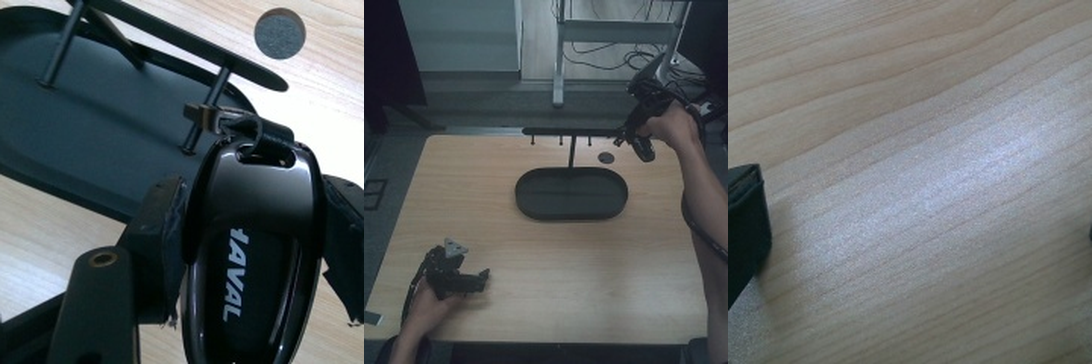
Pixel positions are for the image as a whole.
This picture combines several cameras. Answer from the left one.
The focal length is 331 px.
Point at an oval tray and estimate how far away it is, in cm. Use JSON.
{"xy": [15, 97], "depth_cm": 31.8}
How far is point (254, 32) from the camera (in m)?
0.32
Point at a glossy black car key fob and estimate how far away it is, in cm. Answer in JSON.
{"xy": [251, 257], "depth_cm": 9.0}
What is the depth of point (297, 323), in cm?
9.3
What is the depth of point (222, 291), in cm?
9.2
